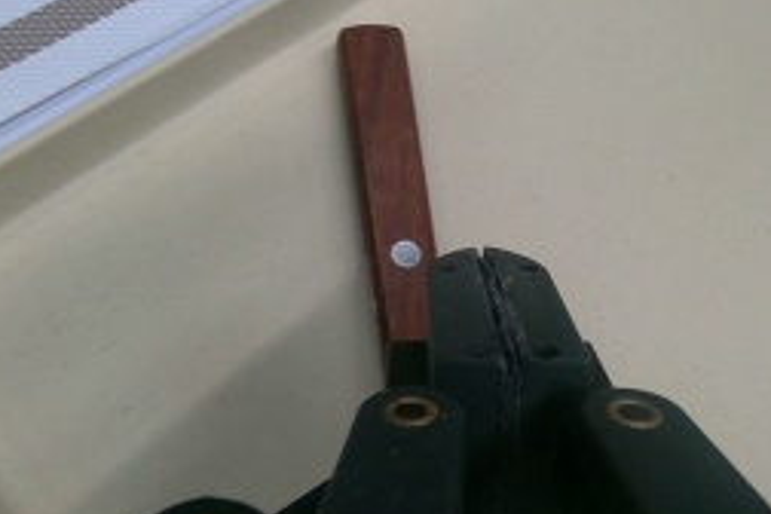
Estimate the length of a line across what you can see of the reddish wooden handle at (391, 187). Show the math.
Real span: about 1.4 cm
Edge pixels: (361, 192), (425, 183)
Span in pixels = sqrt((425 - 361)^2 + (192 - 183)^2) = 65 px
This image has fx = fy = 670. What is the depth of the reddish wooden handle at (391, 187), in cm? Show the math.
Depth = focal length * real span / span in pixels = 670 * 1.4 / 65 = 14.4 cm
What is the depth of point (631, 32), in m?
0.186
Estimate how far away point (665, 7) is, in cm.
19.3
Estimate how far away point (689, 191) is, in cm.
16.7
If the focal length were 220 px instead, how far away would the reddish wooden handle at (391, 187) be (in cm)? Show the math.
Depth = focal length * real span / span in pixels = 220 * 1.4 / 65 = 4.7 cm
